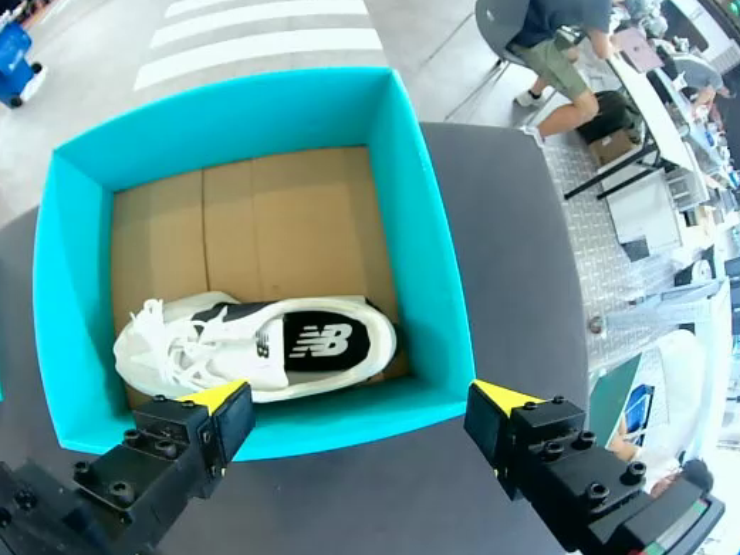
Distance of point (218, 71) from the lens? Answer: Roughly 116.6 centimetres
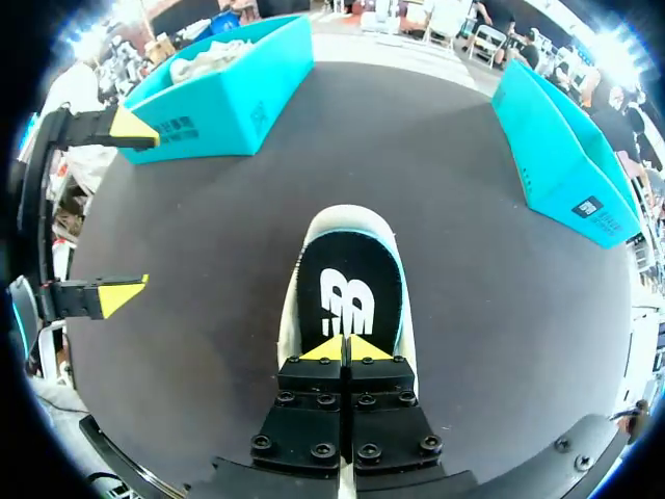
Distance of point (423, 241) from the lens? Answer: Roughly 22.8 centimetres
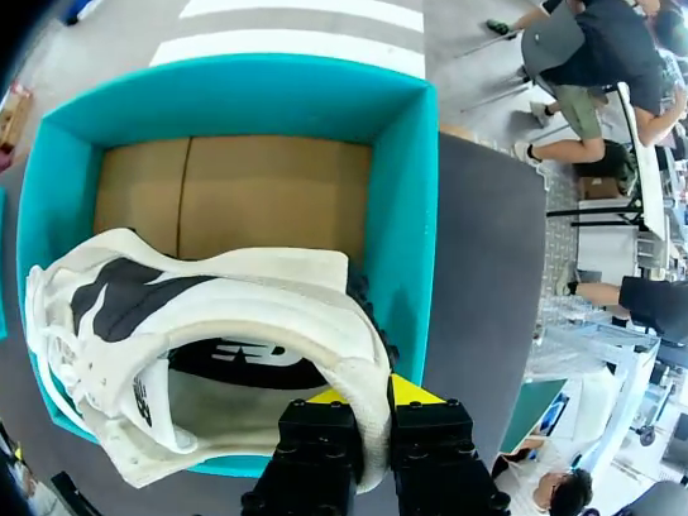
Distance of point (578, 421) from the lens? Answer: Roughly 61.6 centimetres
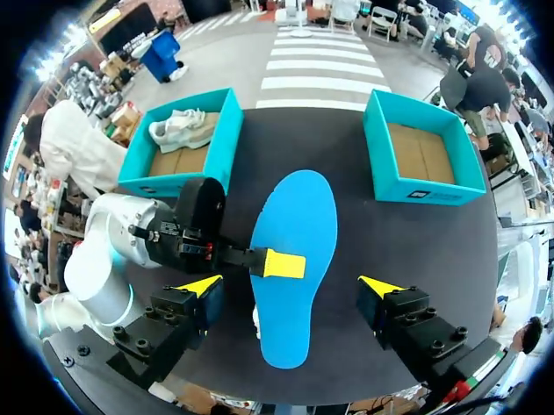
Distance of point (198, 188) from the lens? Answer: Roughly 18.3 centimetres
